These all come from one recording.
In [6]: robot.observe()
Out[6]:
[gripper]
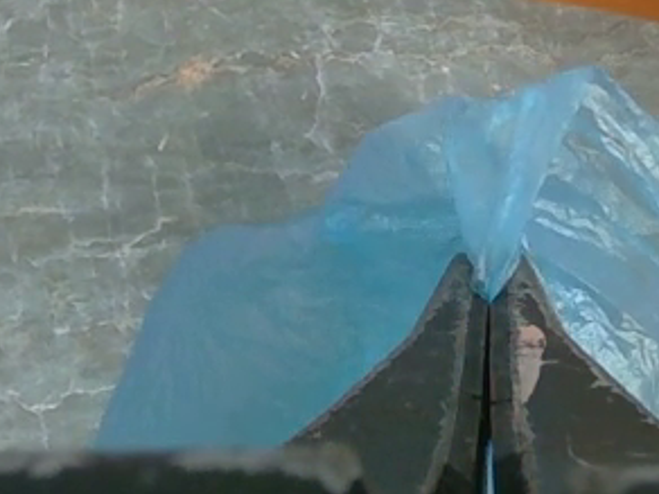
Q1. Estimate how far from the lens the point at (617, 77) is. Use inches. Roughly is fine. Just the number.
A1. 21

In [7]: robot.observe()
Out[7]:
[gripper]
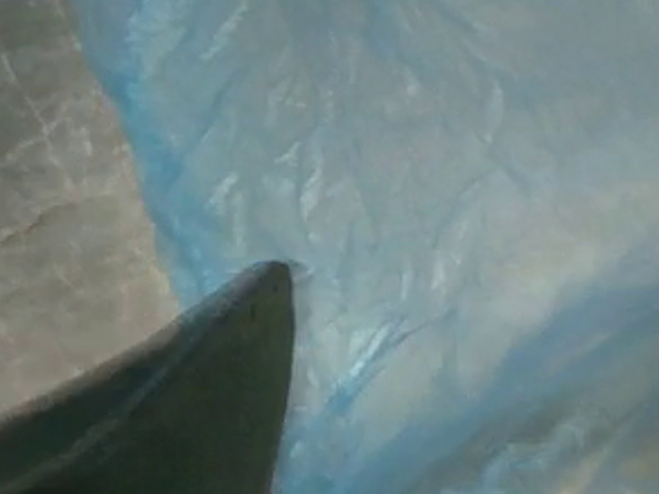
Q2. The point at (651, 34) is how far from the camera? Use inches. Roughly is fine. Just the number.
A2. 10

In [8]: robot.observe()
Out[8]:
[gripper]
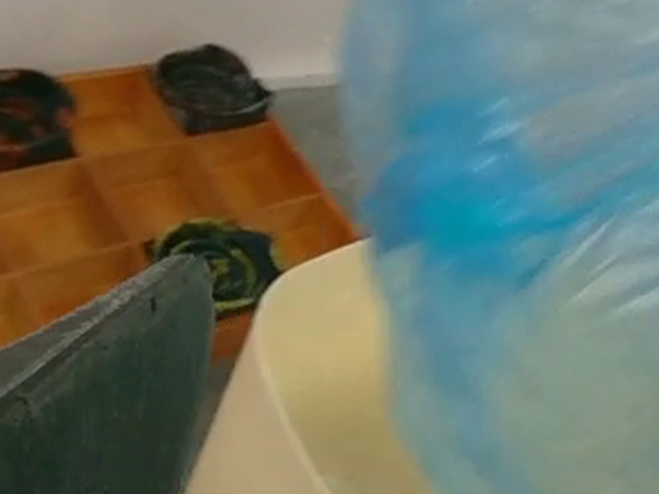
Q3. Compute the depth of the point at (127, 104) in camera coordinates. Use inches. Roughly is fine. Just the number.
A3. 33

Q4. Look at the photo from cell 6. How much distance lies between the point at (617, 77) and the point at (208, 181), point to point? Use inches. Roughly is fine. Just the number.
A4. 9

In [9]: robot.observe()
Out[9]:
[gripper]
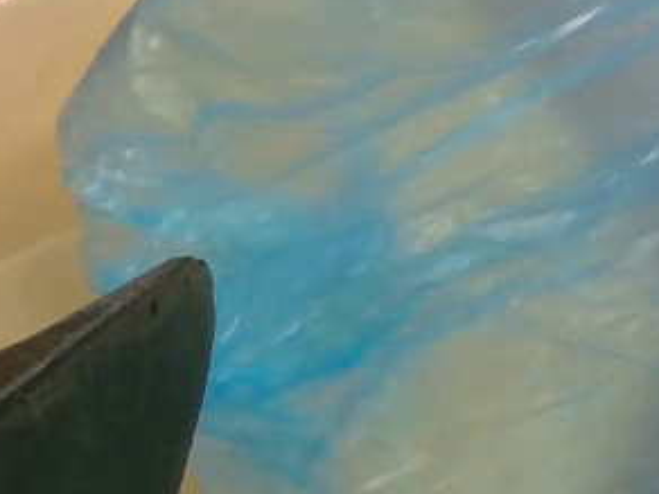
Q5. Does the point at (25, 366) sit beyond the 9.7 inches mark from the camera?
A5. no

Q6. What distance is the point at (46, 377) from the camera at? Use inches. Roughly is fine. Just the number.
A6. 4

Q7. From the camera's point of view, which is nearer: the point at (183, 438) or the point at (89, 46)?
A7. point at (183, 438)

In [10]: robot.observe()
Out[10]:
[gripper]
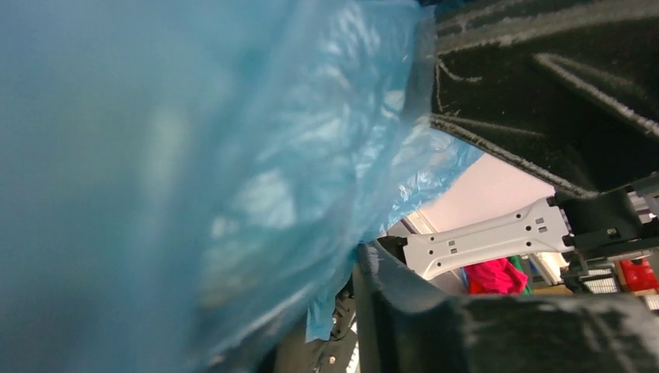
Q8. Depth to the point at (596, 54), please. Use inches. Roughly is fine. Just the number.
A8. 3

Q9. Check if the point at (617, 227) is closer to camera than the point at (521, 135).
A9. no

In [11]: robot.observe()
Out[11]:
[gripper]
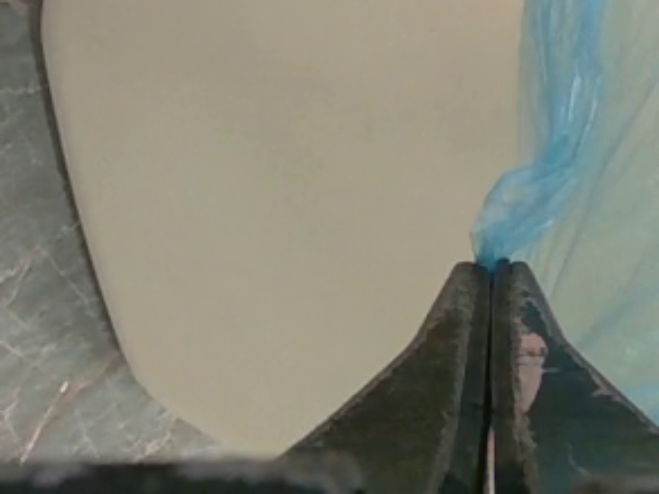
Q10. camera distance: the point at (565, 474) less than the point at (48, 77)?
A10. yes

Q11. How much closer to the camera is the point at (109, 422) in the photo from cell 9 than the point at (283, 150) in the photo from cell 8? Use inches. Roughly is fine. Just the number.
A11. 29

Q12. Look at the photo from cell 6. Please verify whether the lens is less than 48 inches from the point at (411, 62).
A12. yes

